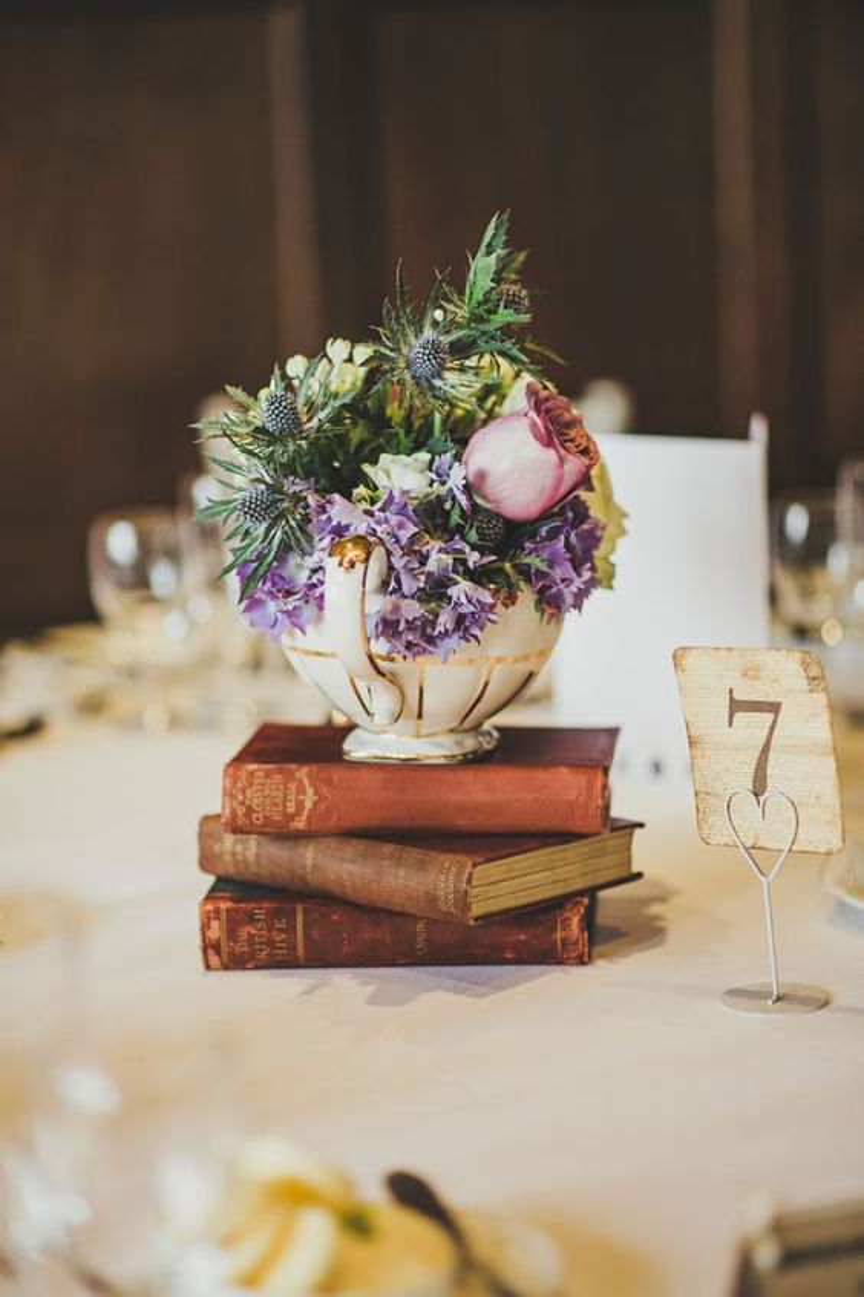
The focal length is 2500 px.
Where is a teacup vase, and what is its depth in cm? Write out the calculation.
Location: (417, 683)
Opposite edges: (288, 631), (512, 699)
Apparent size = √((512 - 288)² + (699 - 631)²) = 234 px
Physical size ≈ 11.3 cm
Depth = focal length · physical size / apparent size = 2500 · 11.3 / 234 = 120.7 cm
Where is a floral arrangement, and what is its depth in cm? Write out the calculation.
Location: (418, 467)
Opposite edges: (229, 532), (578, 415)
Apparent size = √((578 - 229)² + (532 - 415)²) = 368 px
Physical size ≈ 17.5 cm
Depth = focal length · physical size / apparent size = 2500 · 17.5 / 368 = 118.9 cm
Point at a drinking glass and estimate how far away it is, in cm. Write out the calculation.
Location: (144, 605)
Opposite edges: (129, 509), (161, 728)
Apparent size = √((161 - 129)² + (728 - 509)²) = 221 px
Physical size ≈ 16.8 cm
Depth = focal length · physical size / apparent size = 2500 · 16.8 / 221 = 190.0 cm
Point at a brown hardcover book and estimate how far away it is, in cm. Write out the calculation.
Location: (422, 867)
Opposite edges: (198, 861), (630, 870)
Apparent size = √((630 - 198)² + (870 - 861)²) = 432 px
Physical size ≈ 20.4 cm
Depth = focal length · physical size / apparent size = 2500 · 20.4 / 432 = 118.1 cm
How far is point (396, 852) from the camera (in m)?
1.17
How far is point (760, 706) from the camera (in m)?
1.13
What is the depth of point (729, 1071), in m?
1.07
